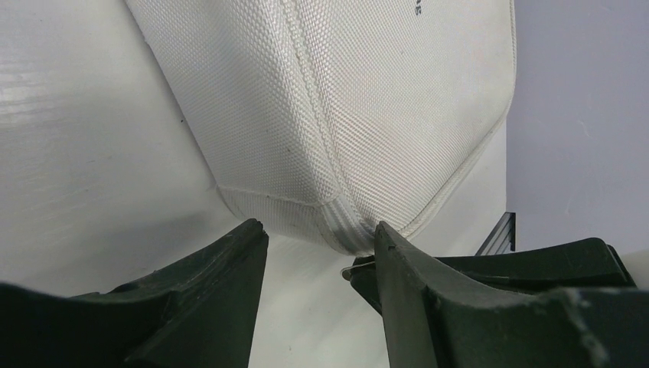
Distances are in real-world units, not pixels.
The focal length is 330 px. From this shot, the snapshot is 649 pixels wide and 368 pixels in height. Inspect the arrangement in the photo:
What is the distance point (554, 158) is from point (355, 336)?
0.557 meters

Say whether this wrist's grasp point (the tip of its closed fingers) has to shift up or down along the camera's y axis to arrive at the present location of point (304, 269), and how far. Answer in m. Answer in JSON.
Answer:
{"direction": "down", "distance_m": 0.044}

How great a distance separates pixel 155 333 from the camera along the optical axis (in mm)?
57

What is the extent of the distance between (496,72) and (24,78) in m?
0.280

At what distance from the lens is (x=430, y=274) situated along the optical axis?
85 millimetres

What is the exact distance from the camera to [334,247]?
0.505ft

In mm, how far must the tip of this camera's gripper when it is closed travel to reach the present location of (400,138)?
59

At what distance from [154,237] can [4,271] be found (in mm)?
54

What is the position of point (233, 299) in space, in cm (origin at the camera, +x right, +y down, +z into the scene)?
(-2.9, 3.3, 9.8)

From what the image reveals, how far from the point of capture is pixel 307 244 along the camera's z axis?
9.69 inches

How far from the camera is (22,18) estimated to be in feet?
0.397

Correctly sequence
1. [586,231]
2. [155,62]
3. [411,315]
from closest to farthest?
1. [411,315]
2. [155,62]
3. [586,231]

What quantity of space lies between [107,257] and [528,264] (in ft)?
0.662

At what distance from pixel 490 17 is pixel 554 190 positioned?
54.3 cm

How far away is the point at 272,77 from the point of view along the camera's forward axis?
11.6 centimetres

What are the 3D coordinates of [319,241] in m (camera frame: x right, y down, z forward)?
(-0.005, 0.025, 0.158)

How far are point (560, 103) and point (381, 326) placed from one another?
0.533 m

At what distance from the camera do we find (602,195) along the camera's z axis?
603mm

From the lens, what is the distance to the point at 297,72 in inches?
4.61

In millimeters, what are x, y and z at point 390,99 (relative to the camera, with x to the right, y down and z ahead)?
(29, -42, 156)

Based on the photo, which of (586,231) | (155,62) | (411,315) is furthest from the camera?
(586,231)

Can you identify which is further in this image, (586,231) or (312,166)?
(586,231)

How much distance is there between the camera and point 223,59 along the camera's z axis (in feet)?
0.409

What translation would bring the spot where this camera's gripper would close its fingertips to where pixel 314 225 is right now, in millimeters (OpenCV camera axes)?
(-2, 0, 0)

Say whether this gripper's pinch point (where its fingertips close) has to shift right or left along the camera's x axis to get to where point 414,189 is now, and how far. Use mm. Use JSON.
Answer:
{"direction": "right", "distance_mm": 50}

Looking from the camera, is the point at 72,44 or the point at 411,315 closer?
the point at 411,315

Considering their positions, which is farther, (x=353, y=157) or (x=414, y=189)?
(x=414, y=189)
